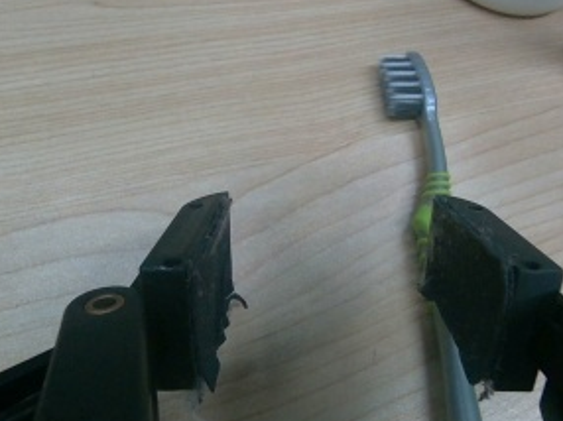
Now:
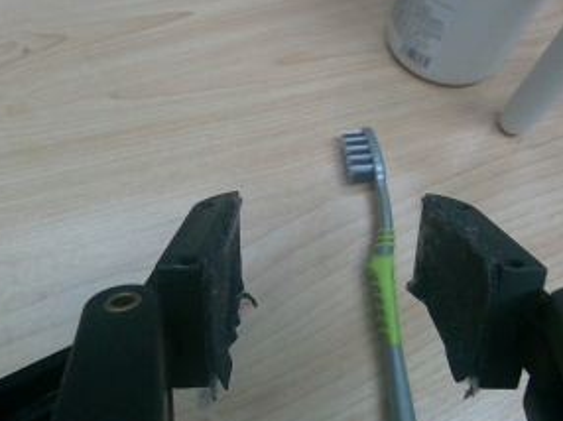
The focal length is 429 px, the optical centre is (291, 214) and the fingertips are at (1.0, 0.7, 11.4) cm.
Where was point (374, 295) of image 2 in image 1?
[421, 257]
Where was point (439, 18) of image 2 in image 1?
out of view
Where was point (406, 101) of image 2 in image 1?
[459, 30]
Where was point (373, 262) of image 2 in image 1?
[420, 215]
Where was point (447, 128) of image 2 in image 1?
[511, 64]
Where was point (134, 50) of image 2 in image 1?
out of view
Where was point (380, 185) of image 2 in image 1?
[431, 120]
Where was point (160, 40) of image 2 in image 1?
out of view
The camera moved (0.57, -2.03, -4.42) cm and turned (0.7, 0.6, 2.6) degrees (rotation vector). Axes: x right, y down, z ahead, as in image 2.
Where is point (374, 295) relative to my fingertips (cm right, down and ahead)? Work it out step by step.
In image 1: (421, 257)
Lens distortion: small
Without the rotation = (421, 257) rotated by (-0.7, -0.6, -2.6) degrees = (418, 256)
Shift in x = 418 - 374 = 44 px
Pixels from centre = 418 - 291 = 127 px
Depth = (focal length * move right - pixels from centre * move ahead) / shift = (429 * 0.57 - 127 * (-4.42)) / 44 = (244.53 - (-561.34)) / 44 = 805.87 / 44 = 18.3 cm
Right of the camera = (x - centre x) * depth / focal length = (374 - 291) * 18.3 / 429 = 3.5 cm
Down from the camera = (y - centre y) * depth / focal length = (295 - 214) * 18.3 / 429 = 3.5 cm
From the fingertips = (right, down, depth) - fingertips = (3.5, 3.5, 18.3) - (1.0, 0.7, 11.4) = (2.5, 2.8, 6.9) cm
Between the fingers? no
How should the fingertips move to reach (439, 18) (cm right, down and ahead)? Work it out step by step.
In image 1: out of view, so can't triangulate
Estimated depth: about 20.8 cm
Right of the camera: about 7.3 cm
Down from the camera: about -9.6 cm
From the fingertips = (right, down, depth) - fingertips = (7.3, -9.6, 20.8) - (1.0, 0.7, 11.4) = (6.3, -10.3, 9.4) cm
Between the fingers? no
